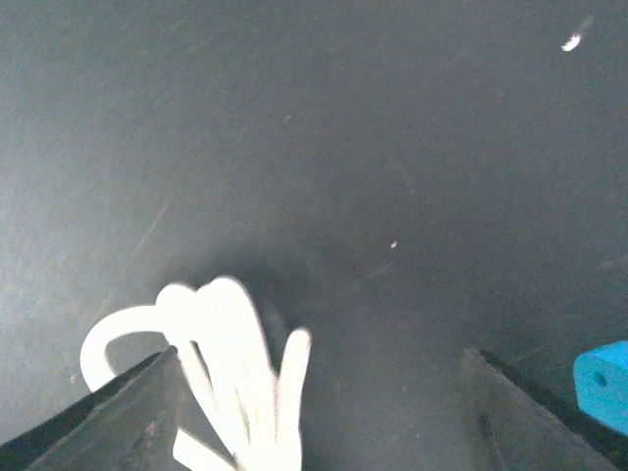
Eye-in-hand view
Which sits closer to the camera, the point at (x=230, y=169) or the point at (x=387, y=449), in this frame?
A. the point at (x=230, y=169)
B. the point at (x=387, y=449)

A.

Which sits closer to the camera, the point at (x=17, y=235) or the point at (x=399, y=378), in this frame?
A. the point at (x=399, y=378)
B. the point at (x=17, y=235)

B.

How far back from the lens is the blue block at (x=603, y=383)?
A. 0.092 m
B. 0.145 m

B.

